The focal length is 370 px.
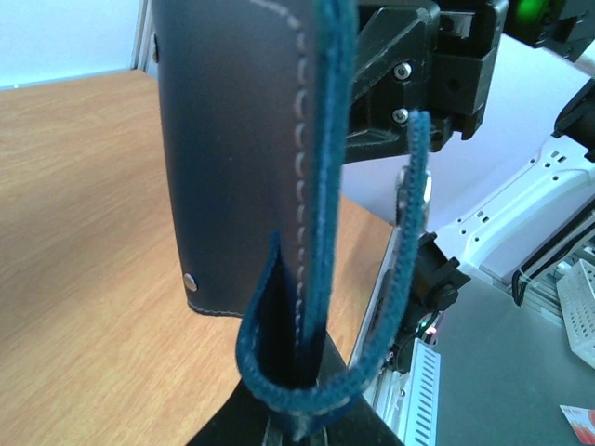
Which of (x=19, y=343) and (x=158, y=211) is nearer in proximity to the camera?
(x=19, y=343)

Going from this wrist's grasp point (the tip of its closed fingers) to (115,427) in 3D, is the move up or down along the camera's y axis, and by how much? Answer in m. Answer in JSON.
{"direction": "down", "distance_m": 0.152}

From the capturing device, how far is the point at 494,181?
2.353ft

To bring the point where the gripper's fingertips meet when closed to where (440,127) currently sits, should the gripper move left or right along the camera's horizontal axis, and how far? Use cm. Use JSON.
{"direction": "right", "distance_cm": 6.9}

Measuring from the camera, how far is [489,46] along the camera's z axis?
0.502ft

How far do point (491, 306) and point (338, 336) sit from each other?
38.1 cm

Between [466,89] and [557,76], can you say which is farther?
[557,76]

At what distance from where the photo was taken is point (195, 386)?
1.239ft

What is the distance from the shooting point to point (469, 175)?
2.395ft

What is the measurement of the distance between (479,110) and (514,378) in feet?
1.88

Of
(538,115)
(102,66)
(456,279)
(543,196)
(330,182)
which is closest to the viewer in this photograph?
(330,182)

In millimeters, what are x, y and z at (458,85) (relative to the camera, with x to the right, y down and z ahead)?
(74, -61, 163)

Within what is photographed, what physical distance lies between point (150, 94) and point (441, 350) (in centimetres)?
75.7

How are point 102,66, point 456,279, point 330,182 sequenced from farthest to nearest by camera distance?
point 102,66
point 456,279
point 330,182

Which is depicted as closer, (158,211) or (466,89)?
(466,89)

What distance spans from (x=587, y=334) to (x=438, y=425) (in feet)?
1.41

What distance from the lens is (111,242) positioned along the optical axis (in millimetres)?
467

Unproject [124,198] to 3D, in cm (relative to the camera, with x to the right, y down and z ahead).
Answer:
(-25.0, -3.2, 53.2)

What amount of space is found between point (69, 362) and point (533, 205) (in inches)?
20.74

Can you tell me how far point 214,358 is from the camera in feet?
1.34

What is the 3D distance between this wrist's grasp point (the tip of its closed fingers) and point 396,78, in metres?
0.12

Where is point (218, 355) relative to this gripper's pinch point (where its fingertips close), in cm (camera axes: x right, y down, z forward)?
(-8.8, 12.0, 31.7)

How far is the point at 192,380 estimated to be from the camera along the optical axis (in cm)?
38.1

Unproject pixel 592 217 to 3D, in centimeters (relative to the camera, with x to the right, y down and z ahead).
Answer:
(55.1, -0.5, 66.6)

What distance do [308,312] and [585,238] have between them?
83.2cm

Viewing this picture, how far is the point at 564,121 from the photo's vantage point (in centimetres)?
41.7

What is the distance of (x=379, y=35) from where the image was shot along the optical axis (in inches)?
5.59
